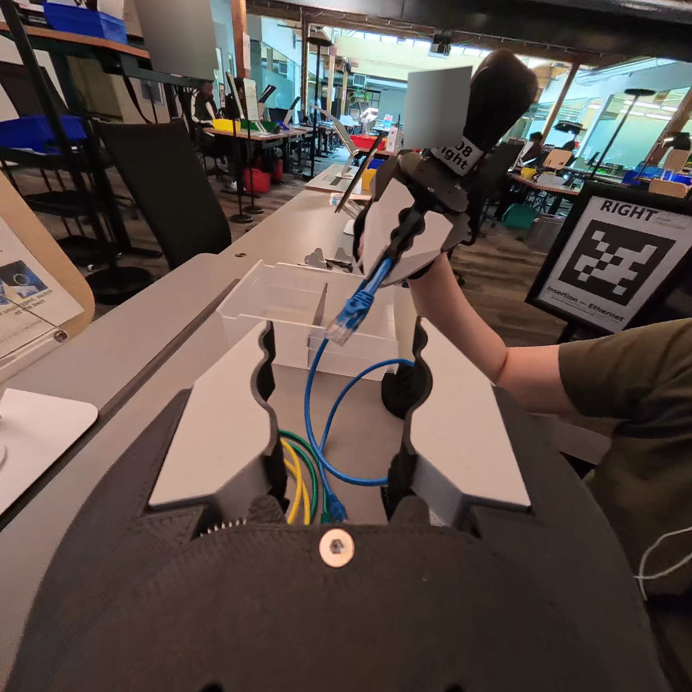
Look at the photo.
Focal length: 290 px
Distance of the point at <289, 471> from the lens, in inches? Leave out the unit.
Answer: 14.2
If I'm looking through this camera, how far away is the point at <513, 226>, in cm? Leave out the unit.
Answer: 463.4
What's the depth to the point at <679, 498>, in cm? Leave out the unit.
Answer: 30.2
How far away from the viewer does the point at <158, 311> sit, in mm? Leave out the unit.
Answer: 590
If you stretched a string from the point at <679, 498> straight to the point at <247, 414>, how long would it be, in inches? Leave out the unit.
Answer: 18.0
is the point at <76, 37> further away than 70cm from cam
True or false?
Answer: True.
